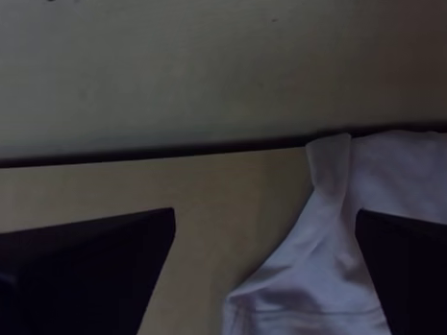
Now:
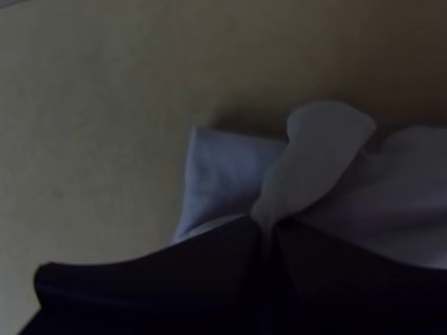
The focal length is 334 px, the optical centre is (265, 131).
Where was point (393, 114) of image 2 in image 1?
hidden
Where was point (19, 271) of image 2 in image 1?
out of view
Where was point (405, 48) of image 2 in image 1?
hidden
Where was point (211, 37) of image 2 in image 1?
[214, 259]
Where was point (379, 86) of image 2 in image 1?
hidden
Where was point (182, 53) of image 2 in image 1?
[183, 280]
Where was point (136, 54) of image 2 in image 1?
hidden
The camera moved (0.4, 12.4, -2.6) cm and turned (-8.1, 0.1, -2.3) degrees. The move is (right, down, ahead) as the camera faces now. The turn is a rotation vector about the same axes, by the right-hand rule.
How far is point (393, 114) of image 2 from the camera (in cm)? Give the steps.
In image 1: hidden, so can't triangulate
Depth ~ 23.6 cm
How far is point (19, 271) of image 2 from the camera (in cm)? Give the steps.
In image 1: out of view, so can't triangulate
Depth ~ 16.2 cm
